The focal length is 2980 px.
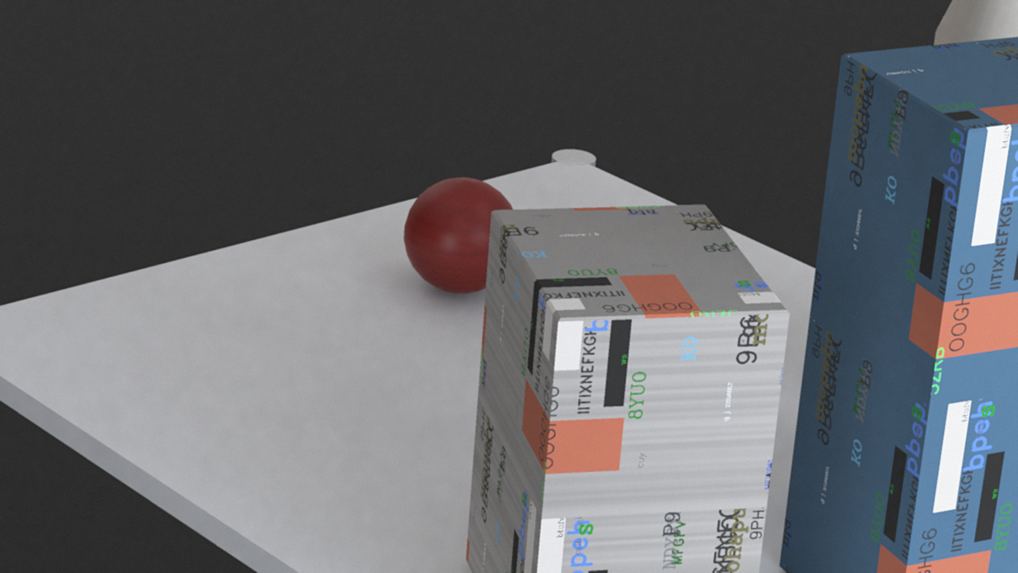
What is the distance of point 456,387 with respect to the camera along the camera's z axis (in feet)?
3.374

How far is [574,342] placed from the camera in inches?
31.66

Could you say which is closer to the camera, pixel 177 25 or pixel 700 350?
pixel 700 350

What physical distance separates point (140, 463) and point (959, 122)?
301 mm

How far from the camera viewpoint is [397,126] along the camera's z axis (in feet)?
9.652

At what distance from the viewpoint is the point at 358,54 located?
313.3cm

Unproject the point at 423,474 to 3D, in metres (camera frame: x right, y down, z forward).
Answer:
(-0.028, 0.061, 0.967)

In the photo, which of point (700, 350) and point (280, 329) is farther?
point (280, 329)

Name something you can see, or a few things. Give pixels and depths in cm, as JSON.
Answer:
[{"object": "box", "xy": [623, 395], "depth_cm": 81.5}]

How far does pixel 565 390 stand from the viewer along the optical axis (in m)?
0.810

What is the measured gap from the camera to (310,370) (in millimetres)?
1033

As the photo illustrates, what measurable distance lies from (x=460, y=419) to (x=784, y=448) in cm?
11.0

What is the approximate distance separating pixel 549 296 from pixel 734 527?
3.47 inches

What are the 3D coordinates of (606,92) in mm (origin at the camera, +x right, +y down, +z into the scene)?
(101, -200, 3077)

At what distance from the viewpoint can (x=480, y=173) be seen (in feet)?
9.325

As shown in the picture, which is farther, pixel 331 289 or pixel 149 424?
pixel 331 289

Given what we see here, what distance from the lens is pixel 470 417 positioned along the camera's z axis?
100.8 cm

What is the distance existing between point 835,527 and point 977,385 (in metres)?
0.075
